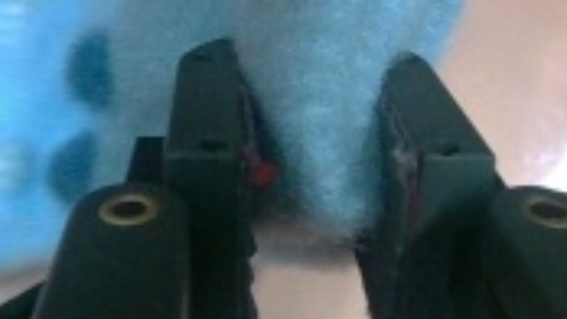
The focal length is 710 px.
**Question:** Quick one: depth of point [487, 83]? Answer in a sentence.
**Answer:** Point [487, 83] is at a depth of 15.3 centimeters.

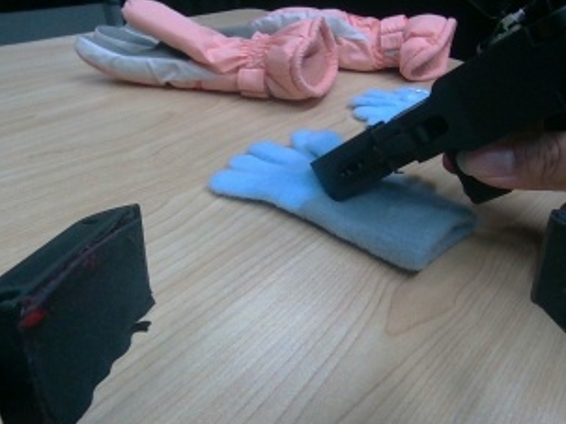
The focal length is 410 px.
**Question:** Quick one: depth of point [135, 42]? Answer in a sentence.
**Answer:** Point [135, 42] is at a depth of 33.3 centimeters.

